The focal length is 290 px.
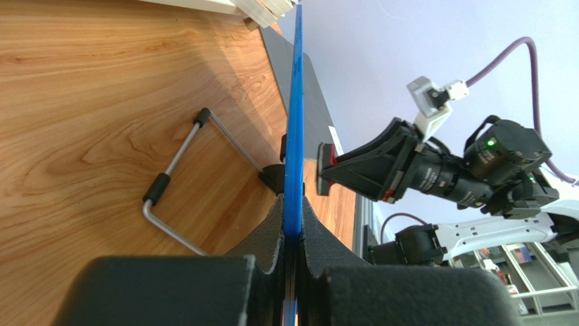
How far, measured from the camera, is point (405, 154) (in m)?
0.35

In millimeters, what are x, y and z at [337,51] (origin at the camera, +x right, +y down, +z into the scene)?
(112, -291, 747)

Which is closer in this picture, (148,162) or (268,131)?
(148,162)

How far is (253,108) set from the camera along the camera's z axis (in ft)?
1.42

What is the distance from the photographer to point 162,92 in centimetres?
27.4

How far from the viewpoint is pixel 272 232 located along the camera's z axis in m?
0.10

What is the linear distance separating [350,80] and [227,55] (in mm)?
427

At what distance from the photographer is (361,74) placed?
0.75 m

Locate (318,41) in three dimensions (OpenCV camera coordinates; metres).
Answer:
(0.064, -0.317, 0.749)

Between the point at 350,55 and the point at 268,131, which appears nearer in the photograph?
the point at 268,131

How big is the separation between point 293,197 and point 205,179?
20.0cm

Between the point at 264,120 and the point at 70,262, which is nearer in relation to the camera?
the point at 70,262

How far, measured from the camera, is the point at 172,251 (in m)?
0.22

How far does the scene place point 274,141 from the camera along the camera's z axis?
45.2 centimetres

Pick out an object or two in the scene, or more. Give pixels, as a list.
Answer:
- wire stand (158,188)

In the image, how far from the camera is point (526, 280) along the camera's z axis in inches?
112.00

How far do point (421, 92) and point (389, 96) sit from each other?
0.44 metres

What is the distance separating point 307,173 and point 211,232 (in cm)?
28.4
